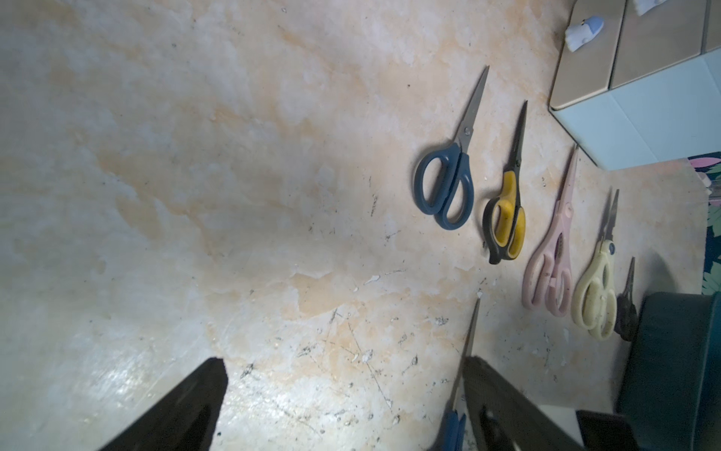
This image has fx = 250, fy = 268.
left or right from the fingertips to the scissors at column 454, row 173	right
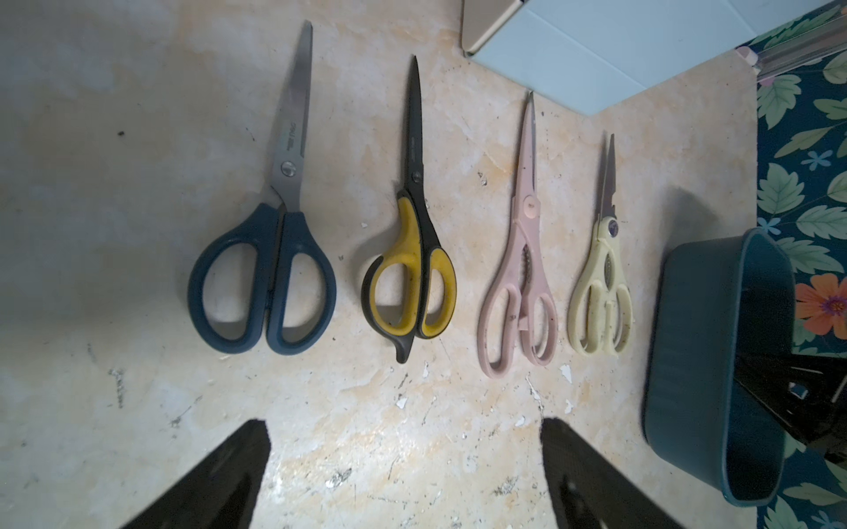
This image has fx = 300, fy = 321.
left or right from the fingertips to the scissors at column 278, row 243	left
